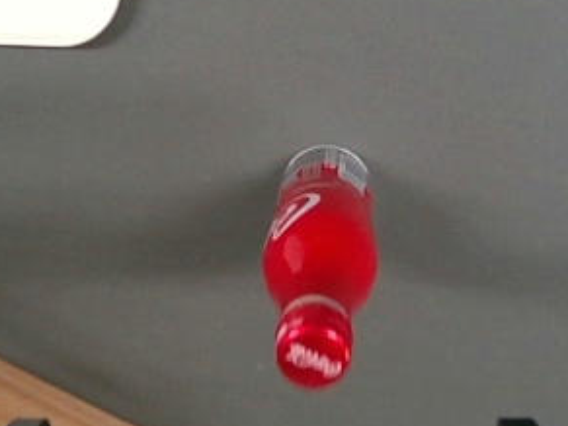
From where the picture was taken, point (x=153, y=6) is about 40.9 centimeters away.
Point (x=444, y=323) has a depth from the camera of 46.8 centimeters.
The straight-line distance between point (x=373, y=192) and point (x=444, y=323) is 9.7 centimeters.
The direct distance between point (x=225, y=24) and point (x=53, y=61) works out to 10.0 centimeters.
